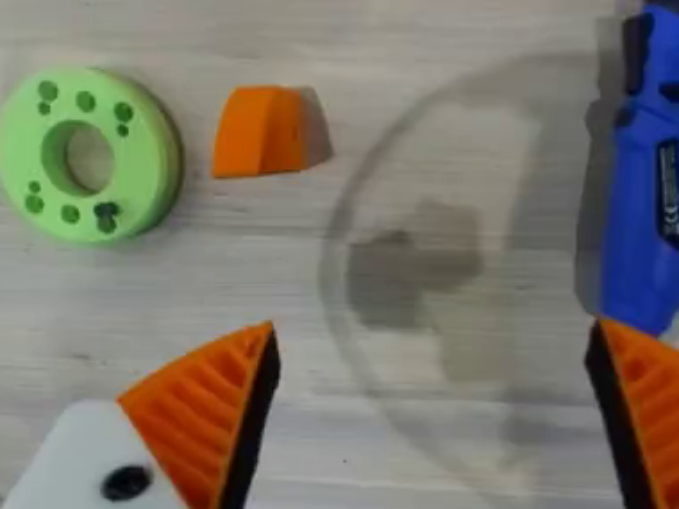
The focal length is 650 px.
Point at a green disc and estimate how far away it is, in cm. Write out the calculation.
Position in the image: (67, 99)
Opposite edges: (88, 68), (88, 241)
Size in pixels = 241 - 68 = 173 px
True size ≈ 8.6 cm
Depth = focal length × true size / size in pixels = 650 × 8.6 / 173 = 32.3 cm
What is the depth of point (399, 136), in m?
0.339
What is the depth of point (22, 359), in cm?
37.9
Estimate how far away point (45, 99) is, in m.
0.324
